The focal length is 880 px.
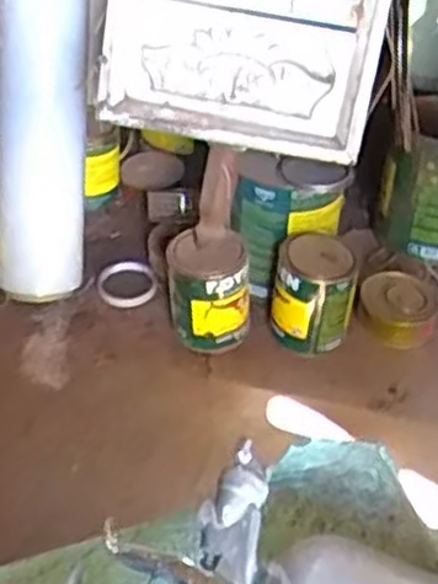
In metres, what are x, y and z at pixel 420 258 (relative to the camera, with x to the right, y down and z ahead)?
(0.297, -0.050, 1.315)

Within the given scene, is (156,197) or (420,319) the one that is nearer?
(420,319)

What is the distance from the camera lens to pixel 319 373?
3.809 feet

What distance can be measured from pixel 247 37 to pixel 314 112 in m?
0.115

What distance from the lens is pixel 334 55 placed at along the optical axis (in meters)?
0.976

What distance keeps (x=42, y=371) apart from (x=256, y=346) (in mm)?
282

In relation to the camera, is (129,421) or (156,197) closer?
(129,421)

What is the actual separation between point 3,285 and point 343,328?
463 millimetres

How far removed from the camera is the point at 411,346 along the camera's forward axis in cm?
120.2

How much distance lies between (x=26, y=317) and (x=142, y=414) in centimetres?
22.9

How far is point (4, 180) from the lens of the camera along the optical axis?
3.926 feet

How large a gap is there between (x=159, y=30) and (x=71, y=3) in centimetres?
19.3

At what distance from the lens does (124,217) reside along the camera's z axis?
1.390 meters

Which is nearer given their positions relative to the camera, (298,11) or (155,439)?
(298,11)

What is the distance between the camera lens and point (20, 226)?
3.910ft

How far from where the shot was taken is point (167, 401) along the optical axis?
113.4 cm

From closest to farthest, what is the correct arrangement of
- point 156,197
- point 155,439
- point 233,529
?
point 233,529
point 155,439
point 156,197

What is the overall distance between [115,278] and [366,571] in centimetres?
84.1

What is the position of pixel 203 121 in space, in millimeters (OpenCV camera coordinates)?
(-18, -202, 1031)

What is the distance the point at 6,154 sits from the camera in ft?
3.904

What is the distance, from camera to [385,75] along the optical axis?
101.1 cm

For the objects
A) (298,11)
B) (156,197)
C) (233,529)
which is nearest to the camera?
(233,529)

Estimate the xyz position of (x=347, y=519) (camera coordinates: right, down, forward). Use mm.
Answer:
(79, 140, 569)
